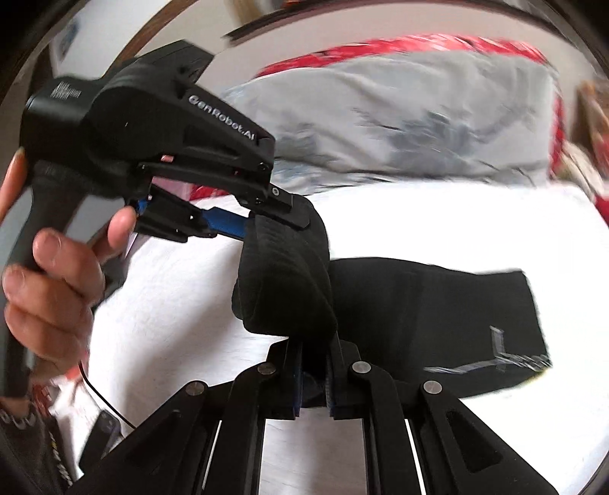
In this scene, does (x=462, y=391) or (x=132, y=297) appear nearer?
(x=462, y=391)

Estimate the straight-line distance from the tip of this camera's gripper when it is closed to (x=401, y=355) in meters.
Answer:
0.09

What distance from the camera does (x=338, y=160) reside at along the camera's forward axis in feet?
1.35

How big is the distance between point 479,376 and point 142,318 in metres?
0.46

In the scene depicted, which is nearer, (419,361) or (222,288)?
(419,361)

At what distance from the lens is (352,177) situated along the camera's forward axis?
439mm

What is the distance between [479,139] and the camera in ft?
0.91

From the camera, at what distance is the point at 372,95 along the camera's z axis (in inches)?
11.52

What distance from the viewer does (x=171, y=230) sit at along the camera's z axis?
0.517 feet

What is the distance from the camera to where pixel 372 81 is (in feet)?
0.92

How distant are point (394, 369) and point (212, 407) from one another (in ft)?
0.46

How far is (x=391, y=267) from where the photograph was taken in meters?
0.24

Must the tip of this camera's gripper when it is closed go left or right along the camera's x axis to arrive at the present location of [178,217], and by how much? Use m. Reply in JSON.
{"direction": "left", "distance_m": 0.099}

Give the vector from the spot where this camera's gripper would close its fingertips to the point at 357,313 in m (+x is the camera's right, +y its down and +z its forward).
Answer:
(0.044, 0.012, 0.084)

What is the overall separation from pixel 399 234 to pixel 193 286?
31.8 cm

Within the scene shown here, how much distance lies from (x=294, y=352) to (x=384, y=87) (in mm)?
385

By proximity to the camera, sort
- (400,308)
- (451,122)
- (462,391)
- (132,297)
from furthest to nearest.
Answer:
1. (132,297)
2. (451,122)
3. (400,308)
4. (462,391)

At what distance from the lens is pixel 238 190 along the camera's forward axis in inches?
5.40

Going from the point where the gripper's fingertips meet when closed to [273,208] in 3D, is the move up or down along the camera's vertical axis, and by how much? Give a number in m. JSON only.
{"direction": "up", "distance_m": 0.076}

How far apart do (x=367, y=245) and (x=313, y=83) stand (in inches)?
11.23

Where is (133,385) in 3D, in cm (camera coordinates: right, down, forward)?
(-25.6, 17.8, 22.9)

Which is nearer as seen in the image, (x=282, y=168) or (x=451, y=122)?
(x=451, y=122)

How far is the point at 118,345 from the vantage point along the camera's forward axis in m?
0.29

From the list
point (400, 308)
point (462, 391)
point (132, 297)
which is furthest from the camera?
point (132, 297)

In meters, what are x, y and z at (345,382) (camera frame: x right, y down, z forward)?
(0.013, 0.043, 0.075)

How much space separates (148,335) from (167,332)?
0.153ft

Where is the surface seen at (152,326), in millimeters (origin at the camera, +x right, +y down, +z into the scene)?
(-251, 103, 299)
